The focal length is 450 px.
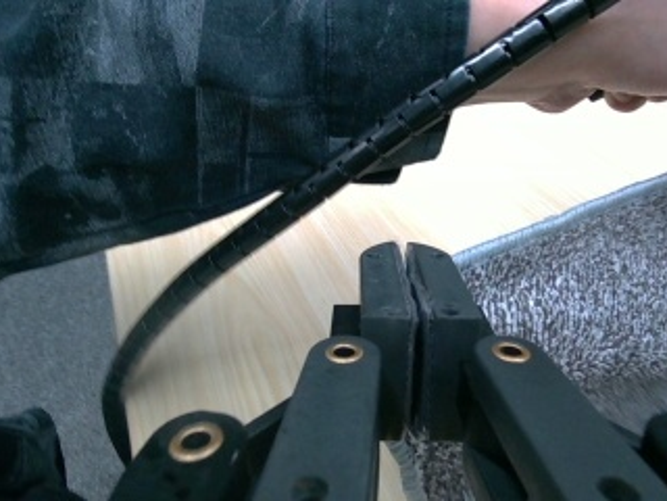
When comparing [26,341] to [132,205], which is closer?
[132,205]

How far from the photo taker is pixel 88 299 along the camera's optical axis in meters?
1.325

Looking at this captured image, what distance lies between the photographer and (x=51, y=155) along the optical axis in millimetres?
146

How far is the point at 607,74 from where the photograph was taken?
0.145 meters

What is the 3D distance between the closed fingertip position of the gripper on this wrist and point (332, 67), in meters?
0.070

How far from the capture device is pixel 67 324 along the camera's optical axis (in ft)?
4.137

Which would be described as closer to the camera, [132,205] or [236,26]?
[236,26]

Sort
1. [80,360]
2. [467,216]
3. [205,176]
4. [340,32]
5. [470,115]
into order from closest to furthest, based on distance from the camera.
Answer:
[340,32], [205,176], [467,216], [470,115], [80,360]

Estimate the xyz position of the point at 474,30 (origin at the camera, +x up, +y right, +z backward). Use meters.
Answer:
(0.067, 0.043, -0.136)

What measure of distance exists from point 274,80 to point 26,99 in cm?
7.3

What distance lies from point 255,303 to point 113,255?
0.359 feet

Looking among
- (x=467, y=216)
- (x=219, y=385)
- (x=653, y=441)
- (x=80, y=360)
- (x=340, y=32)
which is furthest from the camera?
(x=80, y=360)

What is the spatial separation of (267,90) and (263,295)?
0.541ft

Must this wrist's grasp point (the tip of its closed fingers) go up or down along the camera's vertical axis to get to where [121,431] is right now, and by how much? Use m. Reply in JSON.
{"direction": "down", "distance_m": 0.080}

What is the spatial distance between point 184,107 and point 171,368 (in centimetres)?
15.6

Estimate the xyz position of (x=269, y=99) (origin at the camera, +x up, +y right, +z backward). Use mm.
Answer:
(46, -19, -140)

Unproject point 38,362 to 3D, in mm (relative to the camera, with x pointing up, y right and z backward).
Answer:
(-282, -742, -1180)

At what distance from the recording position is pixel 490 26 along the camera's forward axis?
0.445 feet

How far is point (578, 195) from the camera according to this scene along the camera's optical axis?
13.64 inches

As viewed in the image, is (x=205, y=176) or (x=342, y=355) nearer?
(x=342, y=355)

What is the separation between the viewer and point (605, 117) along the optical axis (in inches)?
17.17

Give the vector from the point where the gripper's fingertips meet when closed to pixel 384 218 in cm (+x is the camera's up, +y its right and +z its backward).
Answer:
(3.3, 2.3, -22.5)

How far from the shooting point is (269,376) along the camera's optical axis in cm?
24.2

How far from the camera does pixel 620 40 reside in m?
0.136

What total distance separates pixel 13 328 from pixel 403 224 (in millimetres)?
1319

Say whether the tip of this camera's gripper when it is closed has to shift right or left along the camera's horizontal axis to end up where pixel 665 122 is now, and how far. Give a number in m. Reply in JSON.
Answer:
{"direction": "right", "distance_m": 0.315}

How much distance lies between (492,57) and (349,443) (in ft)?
0.357
